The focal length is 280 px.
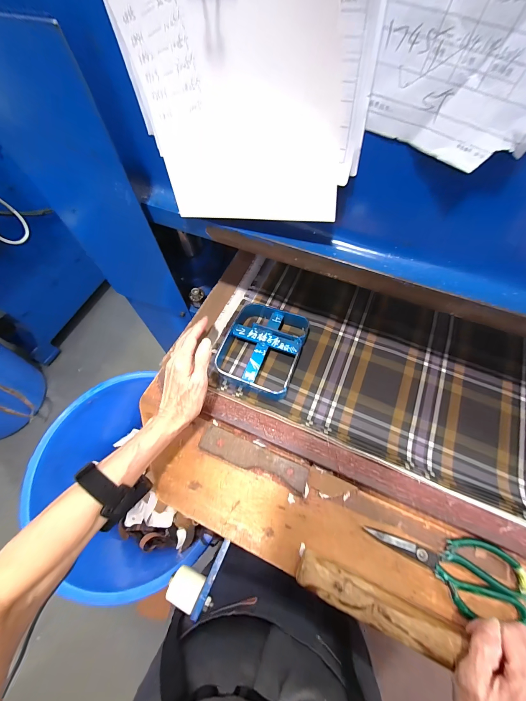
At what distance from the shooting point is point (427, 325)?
1.478ft

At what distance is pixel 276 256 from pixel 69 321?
1664 millimetres

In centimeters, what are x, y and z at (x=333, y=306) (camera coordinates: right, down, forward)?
(12.1, -7.6, 47.5)

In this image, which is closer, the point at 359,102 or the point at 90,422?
the point at 359,102

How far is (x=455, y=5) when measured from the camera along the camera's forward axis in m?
0.16

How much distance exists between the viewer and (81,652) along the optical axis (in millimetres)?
936

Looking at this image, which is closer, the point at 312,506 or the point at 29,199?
the point at 312,506

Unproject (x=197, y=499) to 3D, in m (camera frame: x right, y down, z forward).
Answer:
(-0.089, 0.201, 0.373)

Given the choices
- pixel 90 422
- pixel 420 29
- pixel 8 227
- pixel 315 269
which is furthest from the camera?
pixel 8 227

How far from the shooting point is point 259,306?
0.48 m

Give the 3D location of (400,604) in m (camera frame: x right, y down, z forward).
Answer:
(0.147, 0.273, 0.295)

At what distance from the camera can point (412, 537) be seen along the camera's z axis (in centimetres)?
34.5

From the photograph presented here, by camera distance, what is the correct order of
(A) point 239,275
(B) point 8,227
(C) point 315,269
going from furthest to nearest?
(B) point 8,227, (A) point 239,275, (C) point 315,269

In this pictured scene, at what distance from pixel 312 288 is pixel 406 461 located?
12.04 inches

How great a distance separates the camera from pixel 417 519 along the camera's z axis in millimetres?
354

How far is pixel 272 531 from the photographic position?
353 millimetres

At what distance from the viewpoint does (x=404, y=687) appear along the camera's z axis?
2.839 feet

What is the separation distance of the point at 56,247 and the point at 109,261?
0.731 ft

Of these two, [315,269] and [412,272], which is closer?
[412,272]

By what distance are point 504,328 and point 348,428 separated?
8.17 inches

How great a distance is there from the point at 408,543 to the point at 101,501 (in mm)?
359

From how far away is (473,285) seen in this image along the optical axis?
0.29 meters

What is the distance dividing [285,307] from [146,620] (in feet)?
4.33
